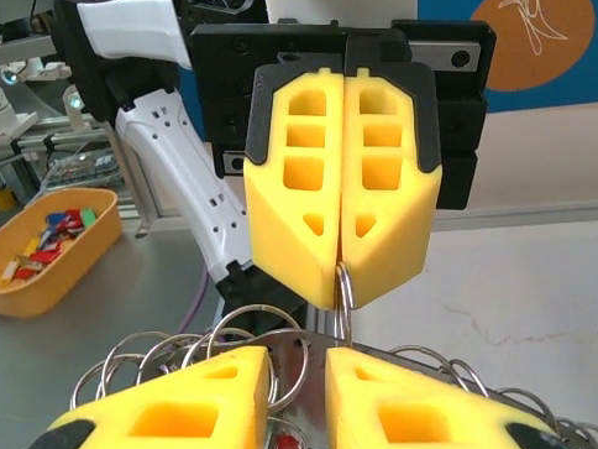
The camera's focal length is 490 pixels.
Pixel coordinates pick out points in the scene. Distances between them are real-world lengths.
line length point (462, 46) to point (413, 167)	6.4 cm
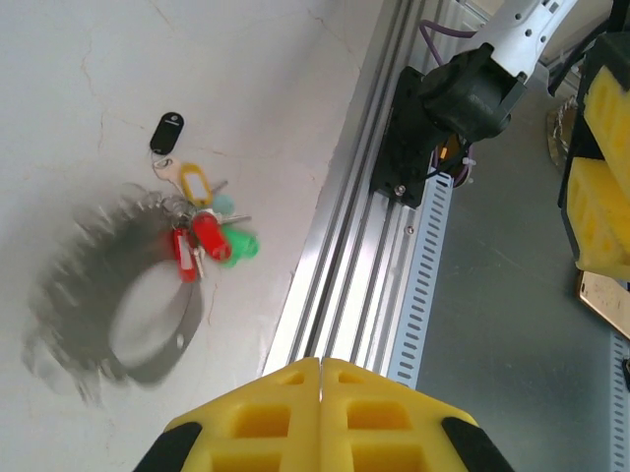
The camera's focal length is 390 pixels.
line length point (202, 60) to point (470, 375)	47.4 cm
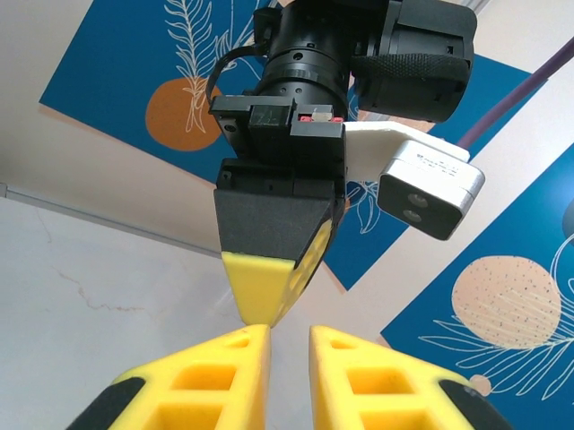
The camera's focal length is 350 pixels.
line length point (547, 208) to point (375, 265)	35.3 cm
